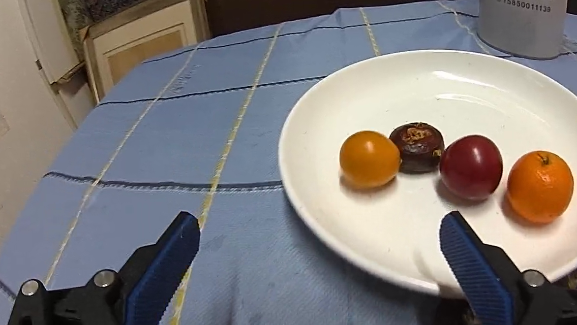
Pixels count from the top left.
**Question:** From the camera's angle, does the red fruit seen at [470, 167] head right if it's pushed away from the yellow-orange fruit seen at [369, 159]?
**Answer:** yes

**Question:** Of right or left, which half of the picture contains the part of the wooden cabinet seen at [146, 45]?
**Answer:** left

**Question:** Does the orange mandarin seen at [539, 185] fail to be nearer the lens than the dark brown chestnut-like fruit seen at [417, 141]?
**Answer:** no

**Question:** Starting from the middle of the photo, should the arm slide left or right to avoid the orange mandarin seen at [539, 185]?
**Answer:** left

